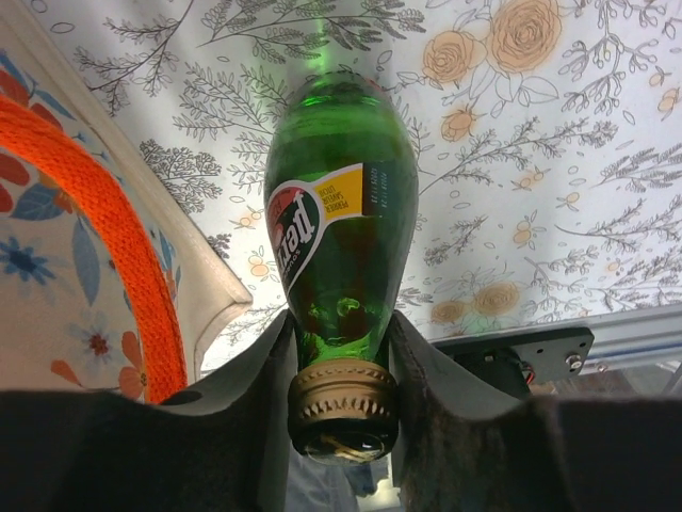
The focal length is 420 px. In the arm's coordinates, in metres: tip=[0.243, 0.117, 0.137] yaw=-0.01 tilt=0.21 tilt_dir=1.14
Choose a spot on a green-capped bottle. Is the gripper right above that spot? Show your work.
Green-capped bottle: at (342, 168)
Spot straight below the gripper: (342, 312)
Error right in the image ≈ 0.003 m
Error up in the image ≈ 0.047 m
Image right, in the arm's axes = (cos(yaw), sin(yaw)) = (cos(-0.01), sin(-0.01)) = (1.000, -0.010)
Image up, in the arm's axes = (-sin(yaw), cos(yaw)) = (0.010, 1.000)
Move = error right × image right + error up × image up = 0.003 × (1.000, -0.010) + 0.047 × (0.010, 1.000) = (0.003, 0.047) m
Target = tip + move = (0.243, 0.117) + (0.003, 0.047) = (0.246, 0.164) m
Distance to move = √(0.003² + 0.047²) = 0.047 m
Lined up (within 0.02 m)? 0.047 ≥ 0.02, so no
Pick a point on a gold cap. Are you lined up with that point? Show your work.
Gold cap: at (342, 399)
Spot straight below the gripper: (342, 312)
Error right in the image ≈ -0.003 m
Error up in the image ≈ 0.020 m (measured parallel to the ground, though from here the point appears below the landing spot)
Image right, in the arm's axes = (cos(yaw), sin(yaw)) = (cos(-0.01), sin(-0.01)) = (1.000, -0.010)
Image up, in the arm's axes = (-sin(yaw), cos(yaw)) = (0.010, 1.000)
Move = error right × image right + error up × image up = -0.003 × (1.000, -0.010) + 0.020 × (0.010, 1.000) = (-0.003, 0.020) m
Target = tip + move = (0.243, 0.117) + (-0.003, 0.020) = (0.240, 0.137) m
Distance to move = √((-0.003)² + 0.020²) = 0.02022 m
Lined up (within 0.02 m)? 0.02022 ≥ 0.02, so no
